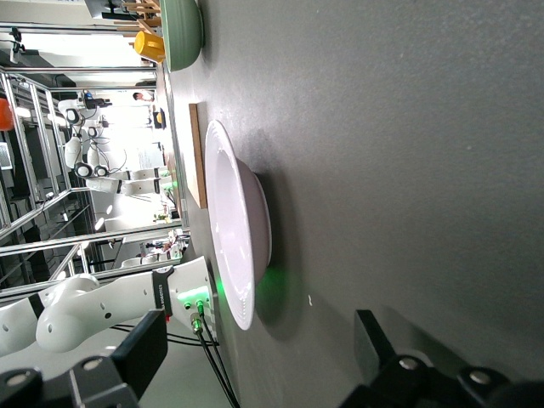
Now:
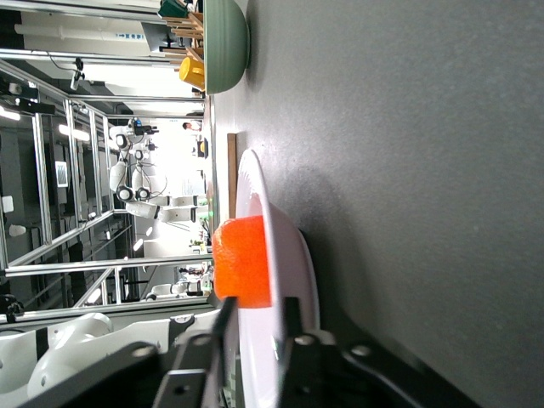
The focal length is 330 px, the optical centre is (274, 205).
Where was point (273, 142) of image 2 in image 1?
[229, 109]
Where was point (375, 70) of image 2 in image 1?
[280, 68]
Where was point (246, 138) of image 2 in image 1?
[206, 107]
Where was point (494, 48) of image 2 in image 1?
[314, 66]
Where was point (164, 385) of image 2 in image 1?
on the gripper
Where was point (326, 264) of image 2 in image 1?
[267, 183]
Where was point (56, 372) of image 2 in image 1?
[59, 320]
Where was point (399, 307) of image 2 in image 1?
[297, 189]
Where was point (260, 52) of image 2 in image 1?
[213, 37]
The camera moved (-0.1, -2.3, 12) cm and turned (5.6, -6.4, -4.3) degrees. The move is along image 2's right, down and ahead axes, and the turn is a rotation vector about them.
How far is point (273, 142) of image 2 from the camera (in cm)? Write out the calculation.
Match in image 1: (229, 109)
Lens distortion: small
With the camera's turn undone = (229, 109) rotated by (-5.6, 6.4, 4.3) degrees = (273, 142)
Disparity in x = 273 - 273 = 0 px, too small to triangulate
Depth by eye ≈ 30.7 cm
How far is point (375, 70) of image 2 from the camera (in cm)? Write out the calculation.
Match in image 1: (280, 68)
Lens distortion: small
With the camera's turn undone = (280, 68) rotated by (-5.6, 6.4, 4.3) degrees = (325, 105)
Disparity in x = 325 - 375 = -50 px
Pixels from centre = 325 - 274 = 51 px
Depth = (focal length · move right - pixels from centre · move ahead) / disparity = (330 · (-0.1) - 51 · 12) / (-50) = (-33 - 612) / (-50) = -645 / (-50) = 12.9 cm
